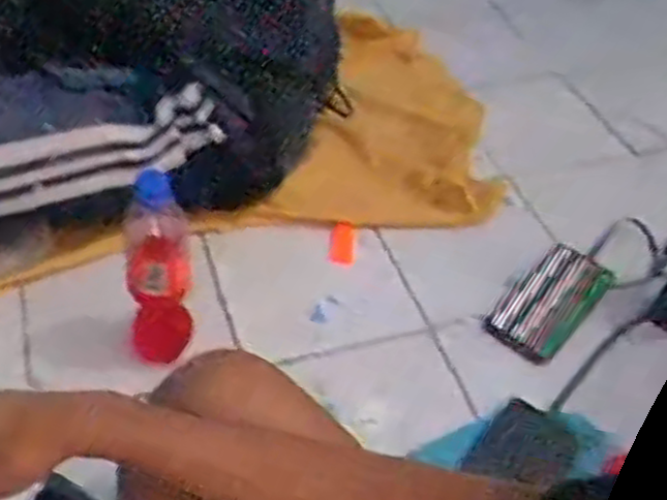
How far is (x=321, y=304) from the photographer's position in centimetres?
84.2

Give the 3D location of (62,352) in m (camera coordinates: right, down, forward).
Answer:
(-0.299, 0.114, 0.861)

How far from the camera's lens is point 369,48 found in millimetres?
1158

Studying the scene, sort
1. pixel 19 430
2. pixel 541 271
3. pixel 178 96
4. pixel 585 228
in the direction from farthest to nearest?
pixel 585 228, pixel 541 271, pixel 178 96, pixel 19 430

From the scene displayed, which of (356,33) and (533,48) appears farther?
(533,48)

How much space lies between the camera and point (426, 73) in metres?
1.222

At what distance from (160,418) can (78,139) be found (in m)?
0.340

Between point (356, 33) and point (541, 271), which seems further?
point (356, 33)

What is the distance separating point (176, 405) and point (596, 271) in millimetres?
559

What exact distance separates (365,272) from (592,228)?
0.387 m

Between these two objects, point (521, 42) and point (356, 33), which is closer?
point (356, 33)

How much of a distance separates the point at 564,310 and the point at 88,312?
0.520 metres

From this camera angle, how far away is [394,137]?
3.324ft

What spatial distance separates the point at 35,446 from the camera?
1.682ft

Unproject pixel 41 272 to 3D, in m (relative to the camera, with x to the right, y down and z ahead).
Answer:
(-0.308, 0.023, 0.822)

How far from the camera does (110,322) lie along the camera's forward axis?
0.867 meters

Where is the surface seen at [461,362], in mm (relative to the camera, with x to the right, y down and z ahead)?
(132, 116, 821)

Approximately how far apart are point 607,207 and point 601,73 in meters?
0.350

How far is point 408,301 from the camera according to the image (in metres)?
0.877

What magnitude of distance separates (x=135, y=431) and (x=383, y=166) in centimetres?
59.3

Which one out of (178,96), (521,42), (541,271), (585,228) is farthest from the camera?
(521,42)

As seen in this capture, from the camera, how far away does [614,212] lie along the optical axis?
1.084m

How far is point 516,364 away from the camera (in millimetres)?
824
